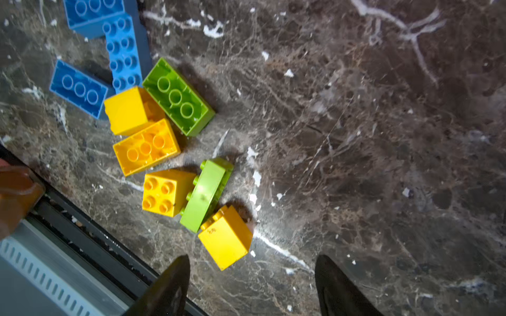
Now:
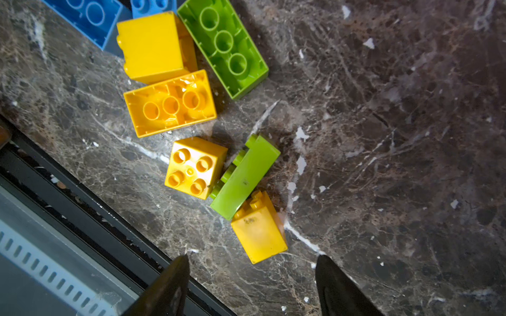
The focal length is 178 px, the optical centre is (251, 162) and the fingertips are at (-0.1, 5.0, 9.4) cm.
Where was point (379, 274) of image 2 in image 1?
[354, 273]
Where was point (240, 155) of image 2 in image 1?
[197, 176]
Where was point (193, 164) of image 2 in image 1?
[159, 188]
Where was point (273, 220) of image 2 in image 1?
[231, 228]
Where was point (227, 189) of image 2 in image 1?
[190, 206]
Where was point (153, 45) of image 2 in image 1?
[127, 110]
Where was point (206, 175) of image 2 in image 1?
[170, 196]
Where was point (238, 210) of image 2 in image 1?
[202, 222]
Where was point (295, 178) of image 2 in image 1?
[254, 190]
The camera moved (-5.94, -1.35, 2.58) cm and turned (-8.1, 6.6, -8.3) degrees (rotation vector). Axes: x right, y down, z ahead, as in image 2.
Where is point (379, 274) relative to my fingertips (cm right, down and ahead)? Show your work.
Match in image 1: (354, 273)
Lens distortion: small
Corrected for the turn = (354, 273) rotated by (8.1, -6.6, 8.3) degrees = (309, 247)
Parallax in x = 309 - 379 = -70 px
Pixels from centre = 309 - 251 = 58 px
Depth = (focal length × move right - pixels from centre × move ahead) / parallax = (178 × (-5.94) - 58 × 2.58) / (-70) = (-1057.32 - 149.64) / (-70) = -1206.96 / (-70) = 17.2 cm
Right of the camera ≈ 12.4 cm
Down from the camera ≈ 10.1 cm
Offset = (right, down, depth) - fingertips = (12.4, 10.1, 17.2) - (-0.1, 5.0, 9.4) = (12.5, 5.1, 7.8) cm
Between the fingers? no
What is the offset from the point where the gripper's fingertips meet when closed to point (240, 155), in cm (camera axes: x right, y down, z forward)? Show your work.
Match in image 1: (197, 176)
Lens distortion: small
Corrected for the turn = (197, 176) rotated by (8.1, -6.6, 8.3) degrees = (174, 141)
Parallax in x = 174 - 240 = -66 px
Pixels from centre = 174 - 251 = -77 px
Depth = (focal length × move right - pixels from centre × move ahead) / parallax = (178 × (-5.94) - (-77) × 2.58) / (-66) = (-1057.32 - (-198.66)) / (-66) = -858.66 / (-66) = 13.0 cm
Right of the camera = (x - centre x) × depth / focal length = (240 - 251) × 13.0 / 178 = -0.8 cm
Down from the camera = (y - centre y) × depth / focal length = (155 - 162) × 13.0 / 178 = -0.5 cm
Offset = (right, down, depth) - fingertips = (-0.8, -0.5, 13.0) - (-0.1, 5.0, 9.4) = (-0.7, -5.5, 3.6) cm
Between the fingers? no
